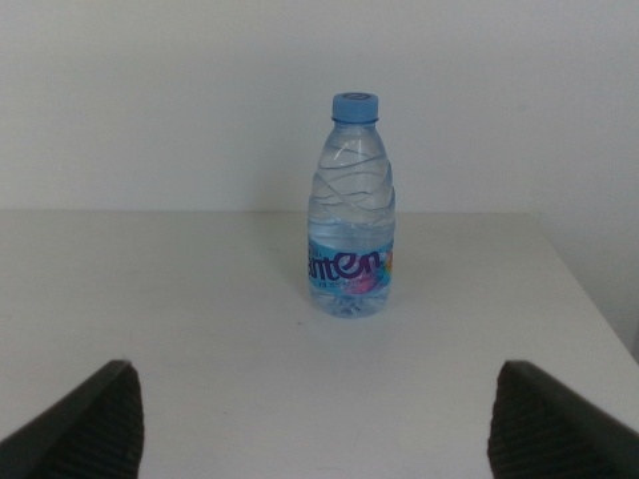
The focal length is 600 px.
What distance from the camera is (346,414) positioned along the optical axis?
0.366m

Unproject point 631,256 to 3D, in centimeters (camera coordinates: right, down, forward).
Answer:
(33.6, 1.8, 67.3)

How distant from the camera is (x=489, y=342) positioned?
438mm

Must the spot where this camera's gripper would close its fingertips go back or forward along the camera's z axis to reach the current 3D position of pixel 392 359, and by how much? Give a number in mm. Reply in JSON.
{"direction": "forward", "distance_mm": 298}

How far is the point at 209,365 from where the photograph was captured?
0.408 m

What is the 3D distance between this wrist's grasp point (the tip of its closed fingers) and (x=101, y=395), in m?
0.043

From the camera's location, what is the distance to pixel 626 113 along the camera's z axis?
60.4cm

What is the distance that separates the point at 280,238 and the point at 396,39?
218mm

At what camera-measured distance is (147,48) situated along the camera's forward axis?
57.2 centimetres

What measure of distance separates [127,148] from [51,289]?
0.184 meters

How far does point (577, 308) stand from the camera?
48.3cm

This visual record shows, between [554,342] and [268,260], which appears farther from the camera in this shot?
[268,260]

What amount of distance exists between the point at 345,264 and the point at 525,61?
292 millimetres

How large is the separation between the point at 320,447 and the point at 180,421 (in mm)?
86

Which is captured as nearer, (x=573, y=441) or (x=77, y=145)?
(x=573, y=441)

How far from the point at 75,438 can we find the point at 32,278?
1.570 feet

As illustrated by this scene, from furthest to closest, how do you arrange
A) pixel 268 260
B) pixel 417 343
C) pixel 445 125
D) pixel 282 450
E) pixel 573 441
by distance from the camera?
pixel 445 125 → pixel 268 260 → pixel 417 343 → pixel 282 450 → pixel 573 441

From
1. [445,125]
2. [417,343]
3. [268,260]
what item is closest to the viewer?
[417,343]

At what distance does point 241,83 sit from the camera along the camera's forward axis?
0.588 meters

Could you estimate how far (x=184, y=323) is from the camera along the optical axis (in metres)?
0.453

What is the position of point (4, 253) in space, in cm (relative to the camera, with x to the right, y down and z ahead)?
(-29.8, 1.3, 55.7)

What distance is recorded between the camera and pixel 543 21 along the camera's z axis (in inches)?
22.28

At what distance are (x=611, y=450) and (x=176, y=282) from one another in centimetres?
45.6

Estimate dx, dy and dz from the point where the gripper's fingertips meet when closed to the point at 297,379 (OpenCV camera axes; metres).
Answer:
(-0.015, 0.061, 0.277)

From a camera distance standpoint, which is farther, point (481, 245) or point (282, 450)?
point (481, 245)

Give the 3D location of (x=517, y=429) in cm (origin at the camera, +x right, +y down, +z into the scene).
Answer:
(3.5, 3.3, 10.8)

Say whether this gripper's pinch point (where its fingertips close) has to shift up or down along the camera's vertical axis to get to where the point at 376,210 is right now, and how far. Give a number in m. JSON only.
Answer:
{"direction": "up", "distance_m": 0.052}
